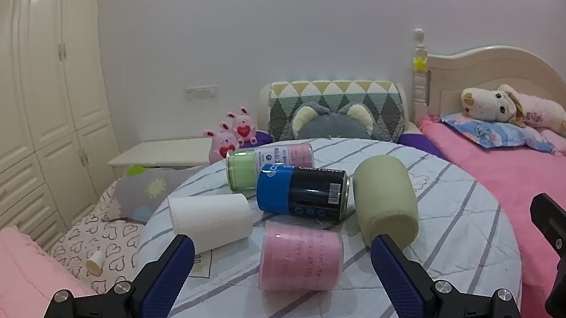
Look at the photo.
**Along the viewing direction, how far away is the white cup near 212,220, in centimeters? Tell me briefly.**
Approximately 24.2 cm.

**Let me know whether the white cup near 212,220 exceeds 3.8 cm in width.**
yes

**Please estimate how far the pink cup near 300,258 lies from the white cup near 212,220. (in centimeters) Tell me briefly.**
Roughly 10.6 cm.

**What depth does the camera see the pink cup near 300,258 at, in centimeters? Answer in a sentence.**
Its depth is about 18.2 cm.

